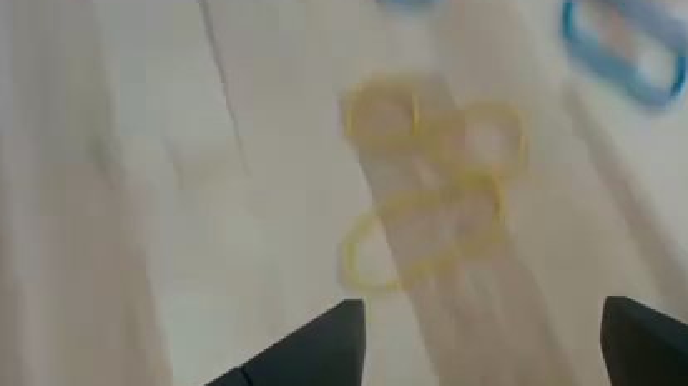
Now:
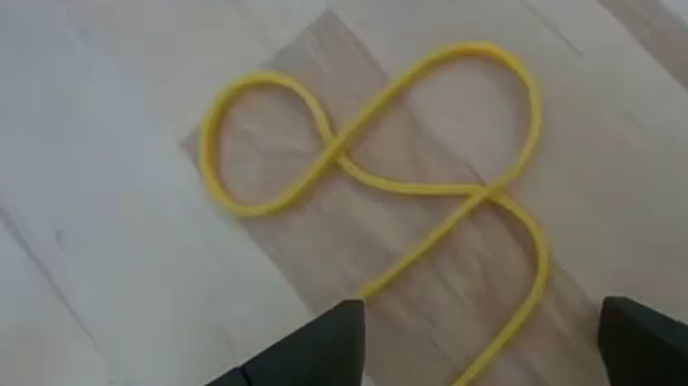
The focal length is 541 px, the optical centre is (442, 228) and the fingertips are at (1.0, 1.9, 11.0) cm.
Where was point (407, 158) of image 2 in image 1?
[452, 154]
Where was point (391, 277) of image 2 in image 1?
[423, 203]
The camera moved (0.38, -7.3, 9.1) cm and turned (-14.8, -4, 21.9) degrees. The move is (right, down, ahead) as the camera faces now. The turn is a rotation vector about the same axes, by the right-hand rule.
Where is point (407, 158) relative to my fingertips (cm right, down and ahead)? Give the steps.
In image 1: (452, 154)
Lens distortion: small
Corrected for the turn = (452, 154) rotated by (14.8, 4, -21.9) degrees = (433, 0)
Disparity in y = 0 - 158 = -158 px
Pixels from centre = 0 - 228 = -228 px
Depth = (focal length * move down - pixels from centre * move ahead) / disparity = (541 * (-7.3) - (-228) * 9.1) / (-158) = (-3949.3 - (-2074.8)) / (-158) = -1874.5 / (-158) = 11.9 cm
Right of the camera = (x - centre x) * depth / focal length = (407 - 442) * 11.9 / 541 = -0.8 cm
Down from the camera = (y - centre y) * depth / focal length = (158 - 228) * 11.9 / 541 = -1.5 cm
Offset = (right, down, depth) - fingertips = (-0.8, -1.5, 11.9) - (1.0, 1.9, 11.0) = (-1.8, -3.4, 0.9) cm
Between the fingers? no
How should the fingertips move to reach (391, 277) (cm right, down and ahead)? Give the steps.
In image 1: (423, 203)
Lens distortion: small
Corrected for the turn = (423, 203) rotated by (14.8, 4, -21.9) degrees = (424, 64)
Disparity in y = 64 - 277 = -213 px
Pixels from centre = 64 - 228 = -164 px
Depth = (focal length * move down - pixels from centre * move ahead) / disparity = (541 * (-7.3) - (-164) * 9.1) / (-213) = (-3949.3 - (-1492.4)) / (-213) = -2456.9 / (-213) = 11.5 cm
Right of the camera = (x - centre x) * depth / focal length = (391 - 442) * 11.5 / 541 = -1.1 cm
Down from the camera = (y - centre y) * depth / focal length = (277 - 228) * 11.5 / 541 = 1.0 cm
Offset = (right, down, depth) - fingertips = (-1.1, 1.0, 11.5) - (1.0, 1.9, 11.0) = (-2.1, -0.9, 0.5) cm
Between the fingers? maybe
